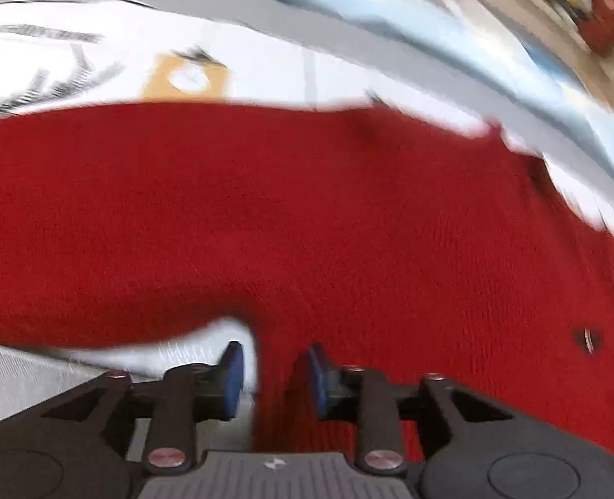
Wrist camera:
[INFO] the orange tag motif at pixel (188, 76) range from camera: 25.4 centimetres
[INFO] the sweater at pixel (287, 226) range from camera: 21.5 centimetres
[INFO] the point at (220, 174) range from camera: 21.7 centimetres
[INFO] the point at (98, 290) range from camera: 16.1 centimetres
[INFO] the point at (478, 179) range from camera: 30.6 centimetres
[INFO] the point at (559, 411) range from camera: 23.4 centimetres
